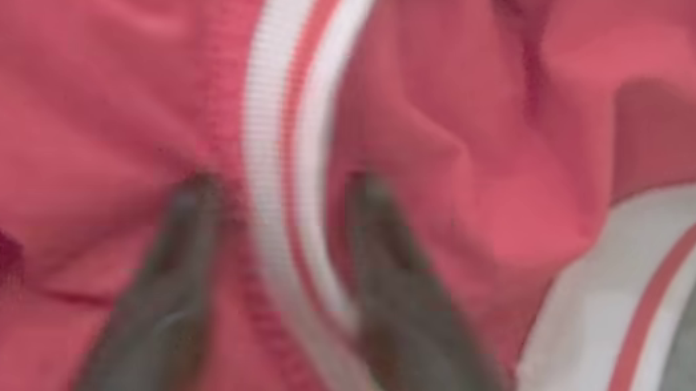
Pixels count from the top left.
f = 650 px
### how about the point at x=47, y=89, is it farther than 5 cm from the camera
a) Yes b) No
a) Yes

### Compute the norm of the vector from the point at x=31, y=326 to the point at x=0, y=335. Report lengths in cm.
0.4 cm

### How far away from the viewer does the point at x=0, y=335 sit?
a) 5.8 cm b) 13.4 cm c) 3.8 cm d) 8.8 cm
d) 8.8 cm

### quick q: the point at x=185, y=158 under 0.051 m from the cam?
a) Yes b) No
b) No

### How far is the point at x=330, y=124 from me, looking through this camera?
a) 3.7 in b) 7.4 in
a) 3.7 in

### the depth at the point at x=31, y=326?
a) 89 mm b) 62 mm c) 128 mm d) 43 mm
a) 89 mm

